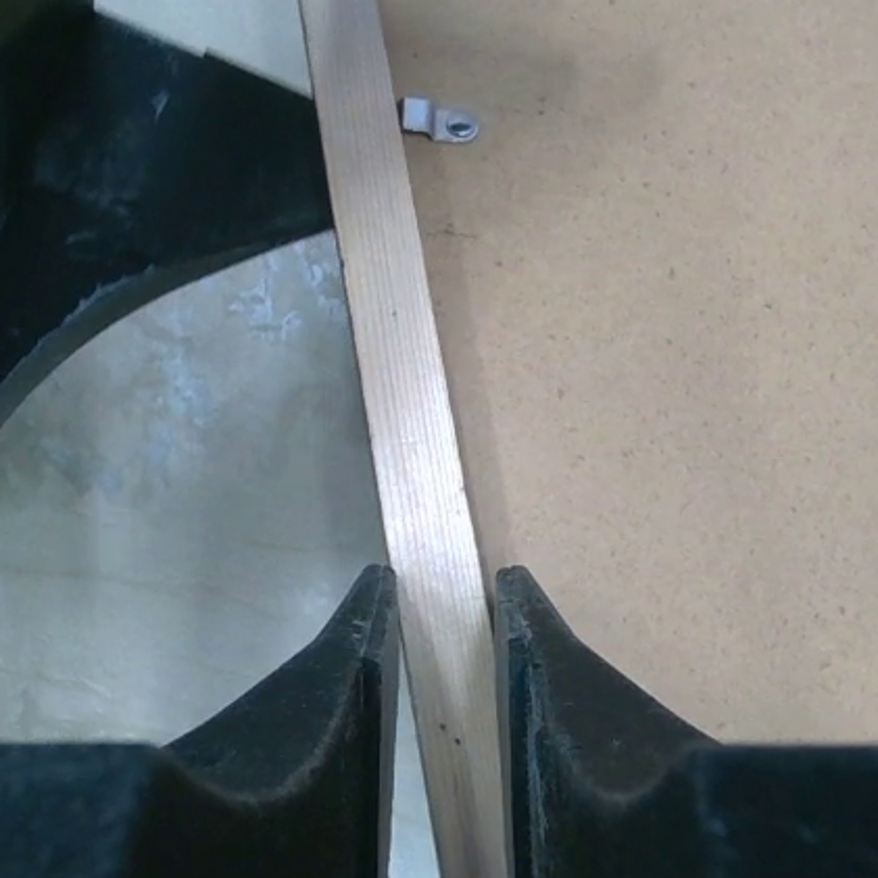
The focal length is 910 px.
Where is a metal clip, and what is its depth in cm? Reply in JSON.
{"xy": [451, 126], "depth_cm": 17.6}
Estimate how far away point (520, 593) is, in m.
0.125
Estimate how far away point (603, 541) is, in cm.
17.5
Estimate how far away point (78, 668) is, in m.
0.283
